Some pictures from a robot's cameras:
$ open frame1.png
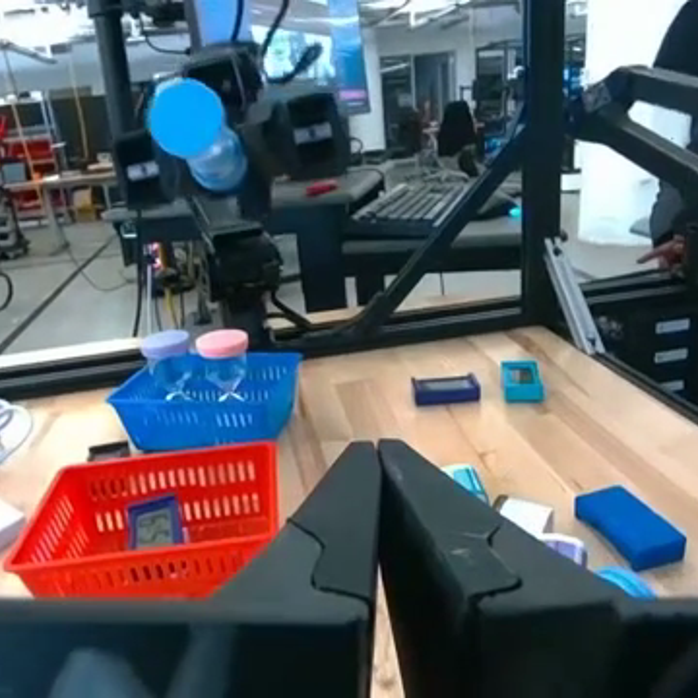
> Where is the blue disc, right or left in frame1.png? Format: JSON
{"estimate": "left"}
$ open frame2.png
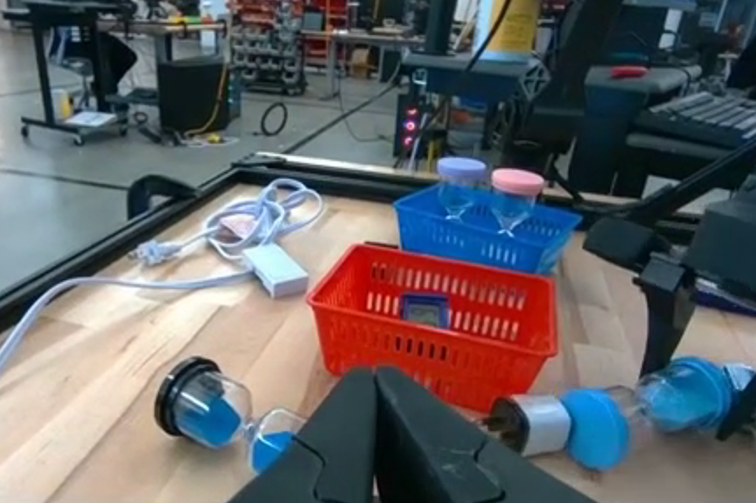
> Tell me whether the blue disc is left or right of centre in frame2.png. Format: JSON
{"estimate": "right"}
